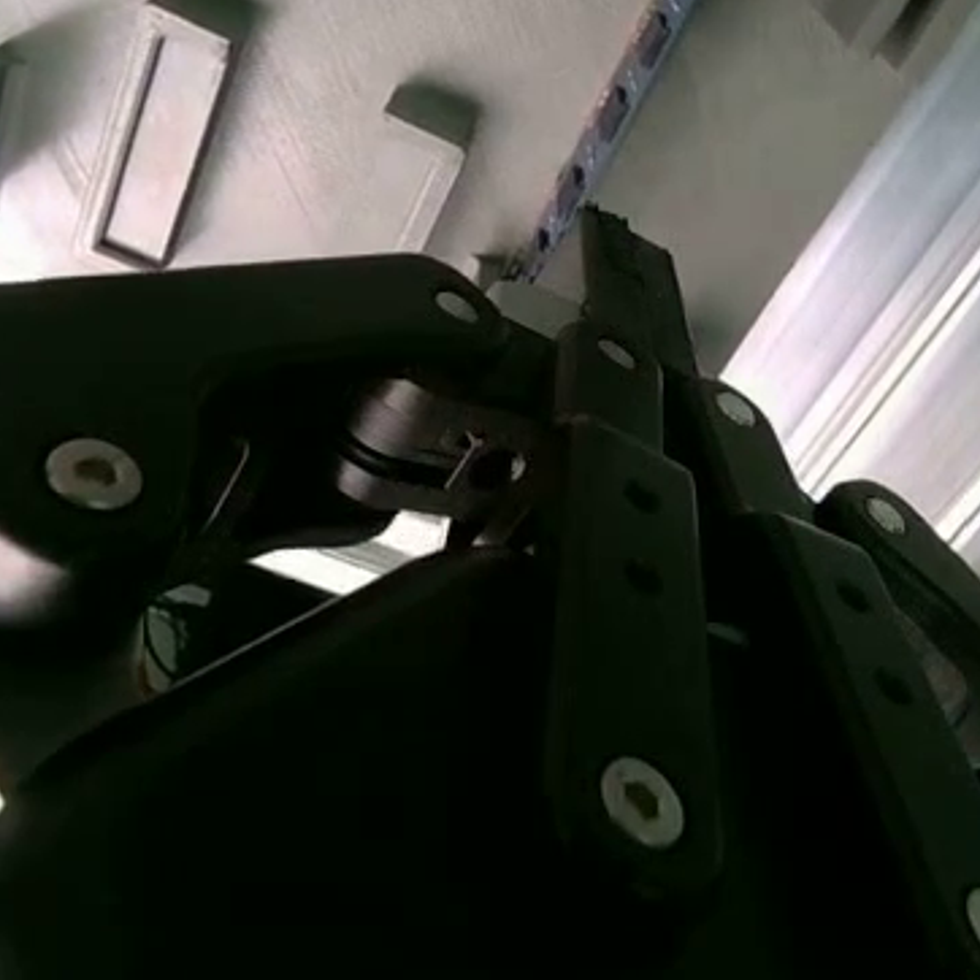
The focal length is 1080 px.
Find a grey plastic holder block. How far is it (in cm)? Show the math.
Pixel: (193, 31)
Edge pixels: (114, 107), (206, 139)
Apparent span = √((206 - 114)² + (139 - 107)²) = 97 px
True span ≈ 1.8 cm
Depth = focal length · true span / apparent span = 1080 · 1.8 / 97 = 20.0 cm
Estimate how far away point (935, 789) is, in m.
0.077
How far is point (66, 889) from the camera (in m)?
0.054
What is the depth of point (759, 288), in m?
0.231
